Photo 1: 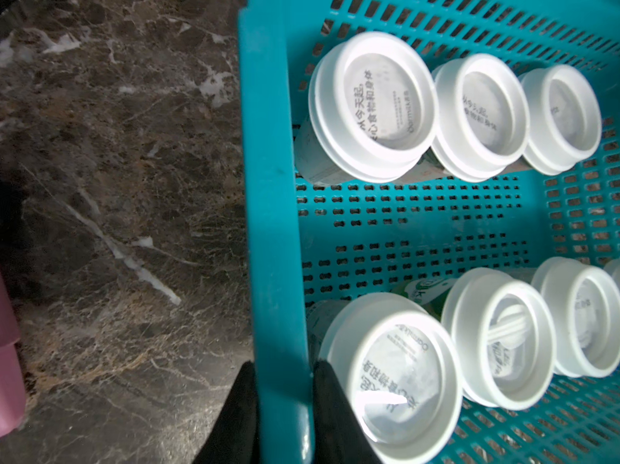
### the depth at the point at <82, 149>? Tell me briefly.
Around 14.5 cm.

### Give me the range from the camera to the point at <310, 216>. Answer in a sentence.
I'd estimate 19.4 cm.

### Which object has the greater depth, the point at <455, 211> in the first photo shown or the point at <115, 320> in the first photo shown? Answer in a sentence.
The more distant is the point at <455, 211> in the first photo shown.

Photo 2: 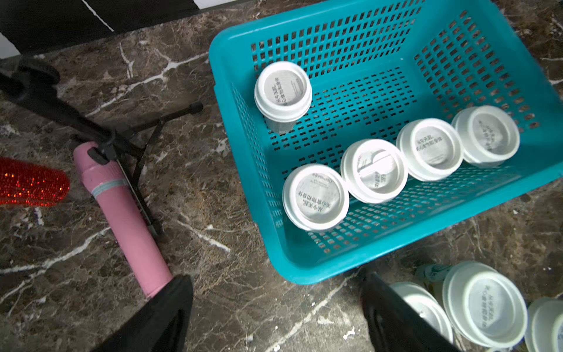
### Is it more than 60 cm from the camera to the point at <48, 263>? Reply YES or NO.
NO

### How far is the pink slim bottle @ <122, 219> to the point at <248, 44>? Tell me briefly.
roughly 25.0 cm

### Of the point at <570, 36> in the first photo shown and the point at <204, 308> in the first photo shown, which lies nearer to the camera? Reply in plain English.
Looks like the point at <204, 308> in the first photo shown.

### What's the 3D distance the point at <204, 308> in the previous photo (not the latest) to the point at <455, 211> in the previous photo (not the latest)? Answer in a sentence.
That's roughly 22.5 cm.

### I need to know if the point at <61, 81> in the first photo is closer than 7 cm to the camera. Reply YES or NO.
NO

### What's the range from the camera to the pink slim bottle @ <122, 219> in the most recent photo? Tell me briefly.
Depth: 24.2 cm.

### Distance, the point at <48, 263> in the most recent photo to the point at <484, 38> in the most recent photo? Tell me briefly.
approx 62.3 cm

